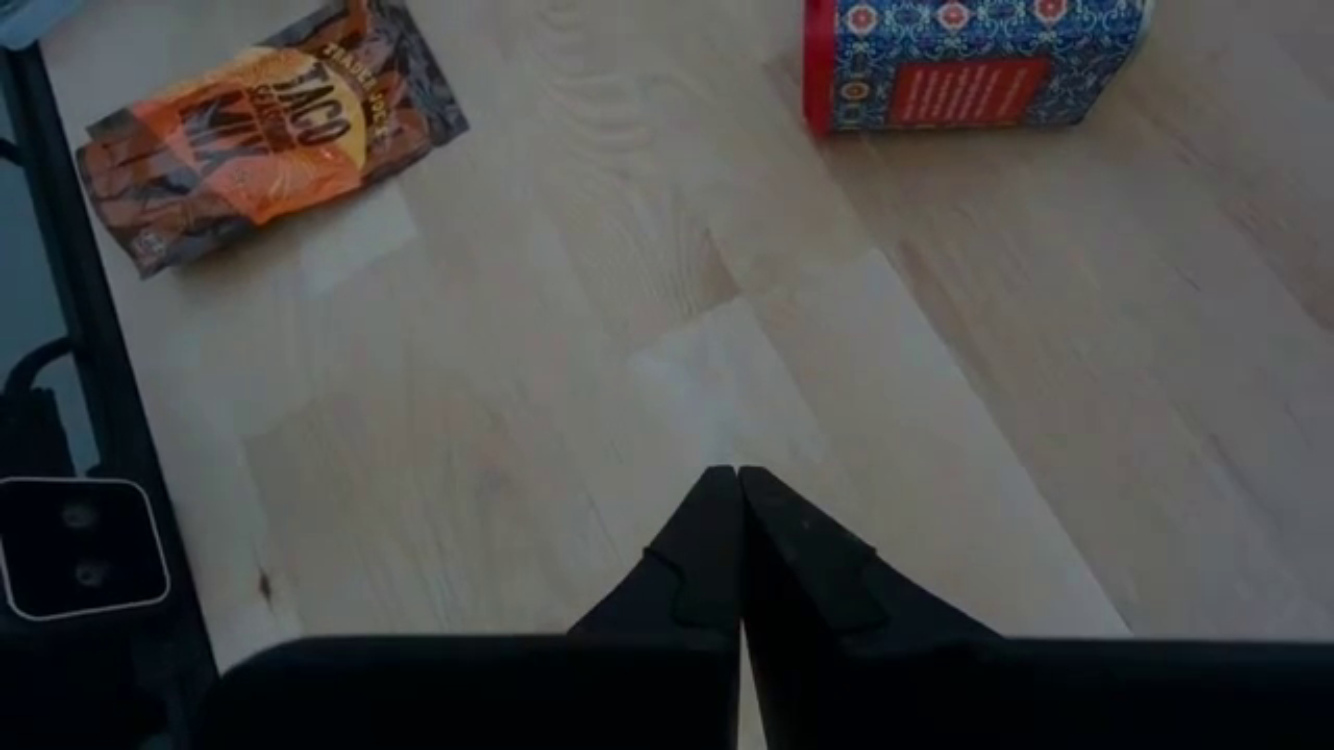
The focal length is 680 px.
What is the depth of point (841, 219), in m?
0.211
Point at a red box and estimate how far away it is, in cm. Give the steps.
Pixel: (970, 51)
Edges: (803, 68), (1120, 68)
Apparent span = 1120 - 803 = 317 px
True span ≈ 8.1 cm
Depth = focal length × true span / apparent span = 680 × 8.1 / 317 = 17.4 cm
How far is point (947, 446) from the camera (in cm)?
19.2
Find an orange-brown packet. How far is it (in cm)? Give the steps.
Pixel: (261, 126)
Edges: (102, 223), (431, 52)
Apparent span = √((431 - 102)² + (223 - 52)²) = 371 px
True span ≈ 12.7 cm
Depth = focal length × true span / apparent span = 680 × 12.7 / 371 = 23.3 cm
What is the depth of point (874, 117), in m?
0.201
